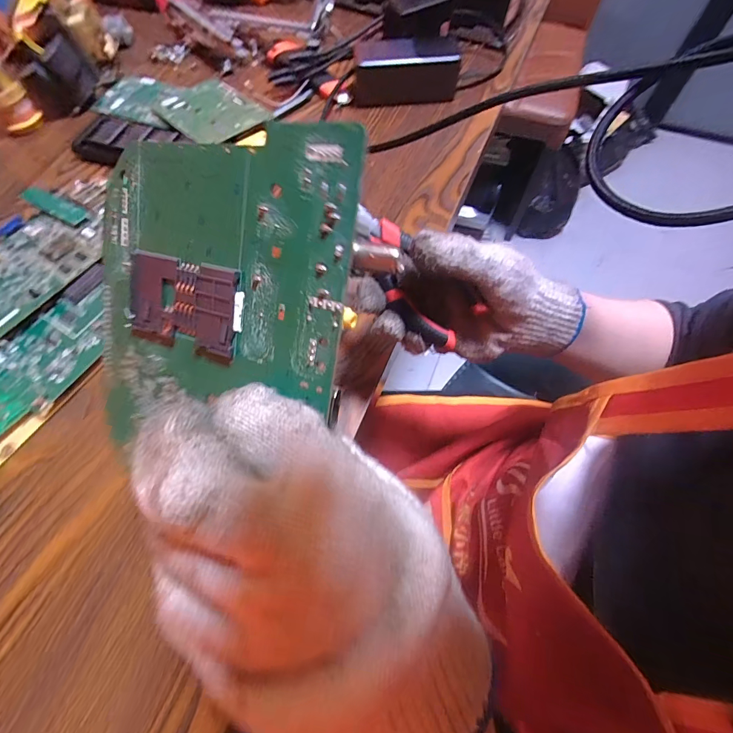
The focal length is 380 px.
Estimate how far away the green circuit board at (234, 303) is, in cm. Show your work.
Endpoints: (324, 123), (326, 419)
Physical size ≈ 11.0 cm
Size in the image = √((326 - 324)² + (419 - 123)²) = 296 px
Depth = focal length · physical size / size in the image = 380 · 11.0 / 296 = 14.1 cm
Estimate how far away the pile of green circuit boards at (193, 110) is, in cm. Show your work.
Endpoints: (92, 106), (269, 114)
Physical size ≈ 23.8 cm
Size in the image = √((269 - 92)² + (114 - 106)²) = 177 px
Depth = focal length · physical size / size in the image = 380 · 23.8 / 177 = 51.1 cm
